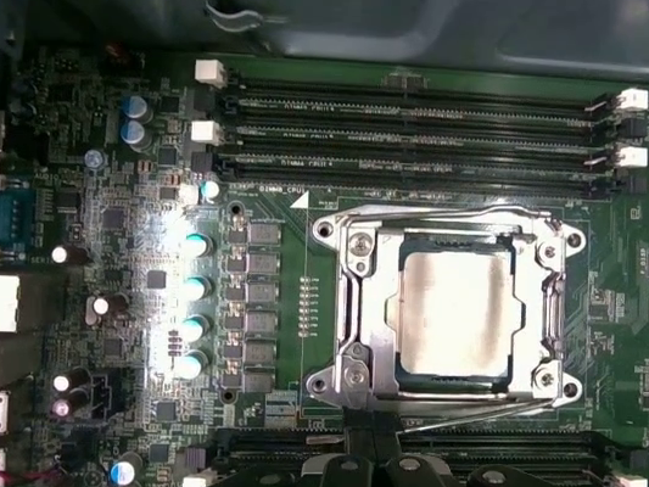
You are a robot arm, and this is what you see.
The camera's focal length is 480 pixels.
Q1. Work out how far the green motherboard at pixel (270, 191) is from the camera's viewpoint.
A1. around 17.7 cm

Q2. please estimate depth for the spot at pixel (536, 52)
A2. around 16.9 cm

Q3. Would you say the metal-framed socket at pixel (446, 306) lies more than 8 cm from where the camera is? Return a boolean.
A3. true

